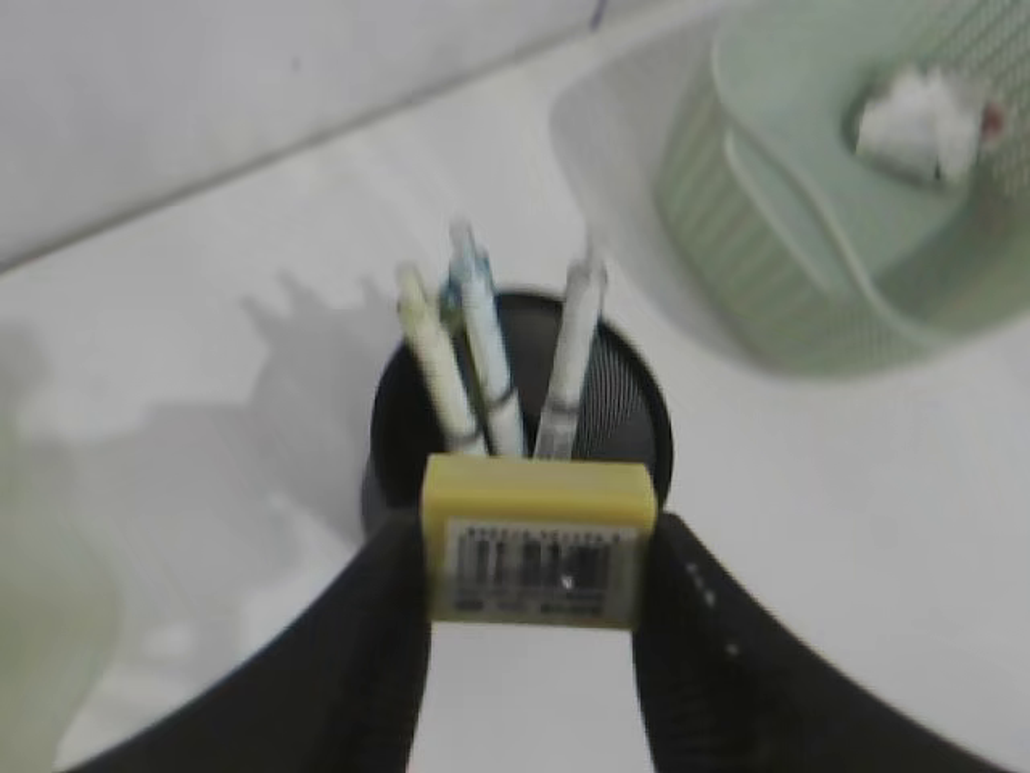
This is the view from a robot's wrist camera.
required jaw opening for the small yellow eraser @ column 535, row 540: 3 centimetres
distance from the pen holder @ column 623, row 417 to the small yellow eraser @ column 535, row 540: 12 centimetres
